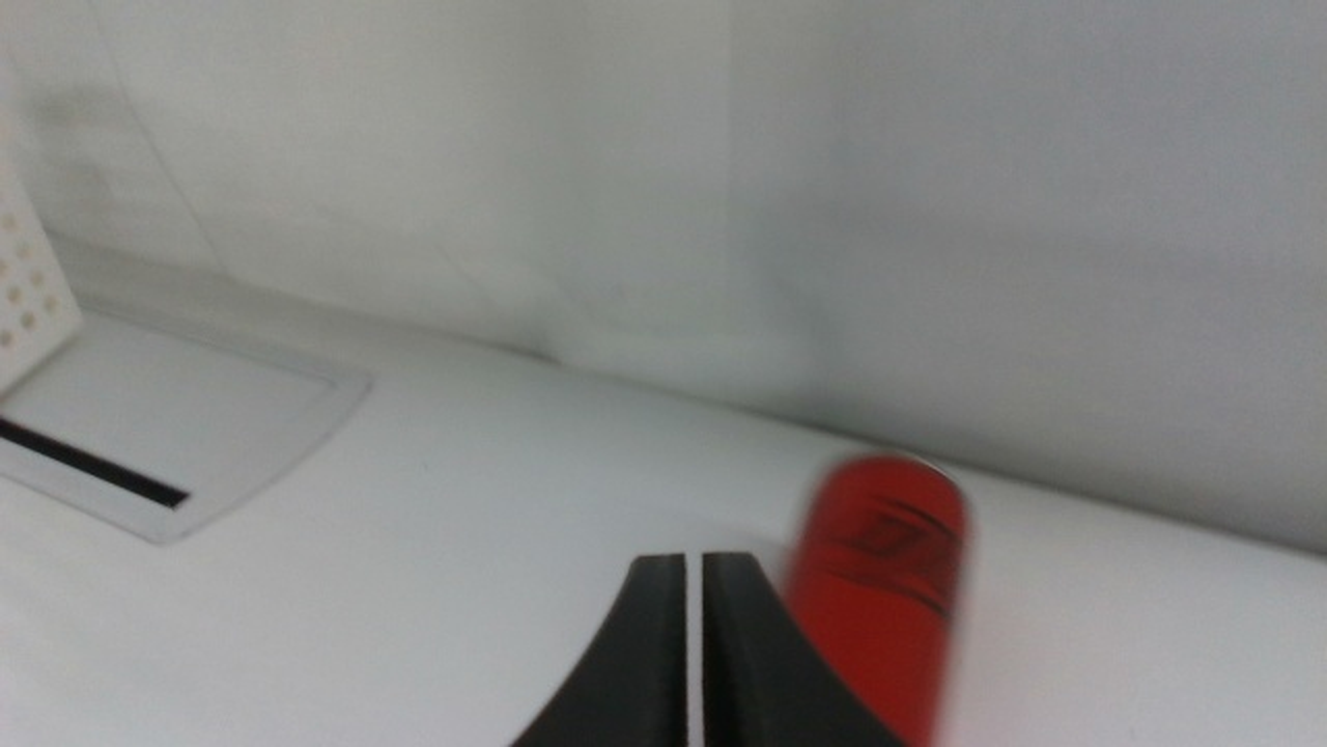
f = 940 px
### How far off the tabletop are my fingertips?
~177 mm

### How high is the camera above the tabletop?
~272 mm

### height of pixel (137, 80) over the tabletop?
~123 mm

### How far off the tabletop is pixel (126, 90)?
~116 mm

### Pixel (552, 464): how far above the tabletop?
~0 mm

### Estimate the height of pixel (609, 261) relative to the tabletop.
~67 mm

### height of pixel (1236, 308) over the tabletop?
~92 mm

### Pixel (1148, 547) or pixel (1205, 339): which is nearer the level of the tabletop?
pixel (1148, 547)

